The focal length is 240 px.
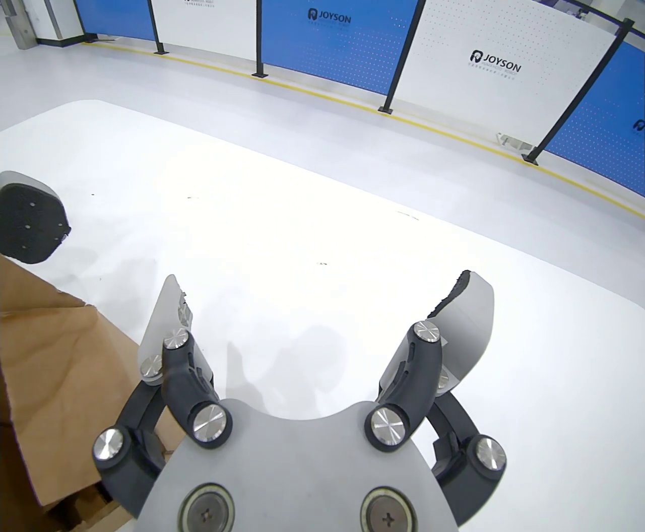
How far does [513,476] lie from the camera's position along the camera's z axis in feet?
0.498

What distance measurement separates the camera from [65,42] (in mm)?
2798

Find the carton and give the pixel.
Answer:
[52, 362]

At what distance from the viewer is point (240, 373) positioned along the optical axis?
0.180 meters

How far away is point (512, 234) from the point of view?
4.458 feet

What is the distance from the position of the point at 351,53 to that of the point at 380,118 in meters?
0.599

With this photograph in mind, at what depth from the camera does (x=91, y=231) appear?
244mm

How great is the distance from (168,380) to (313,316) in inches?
5.87

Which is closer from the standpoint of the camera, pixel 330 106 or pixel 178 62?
pixel 330 106

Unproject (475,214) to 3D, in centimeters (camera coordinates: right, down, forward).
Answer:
(103.3, -29.4, 142.0)

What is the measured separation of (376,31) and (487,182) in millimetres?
1492

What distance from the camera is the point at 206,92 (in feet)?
6.932

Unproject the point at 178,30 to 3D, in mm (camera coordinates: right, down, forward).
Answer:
(-1386, -2568, 2506)

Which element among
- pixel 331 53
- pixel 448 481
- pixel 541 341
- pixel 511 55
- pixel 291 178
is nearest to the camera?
pixel 448 481

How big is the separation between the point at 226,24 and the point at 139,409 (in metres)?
3.362

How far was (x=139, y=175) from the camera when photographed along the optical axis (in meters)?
0.305

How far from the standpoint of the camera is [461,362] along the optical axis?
73mm

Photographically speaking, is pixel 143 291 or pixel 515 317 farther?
pixel 515 317
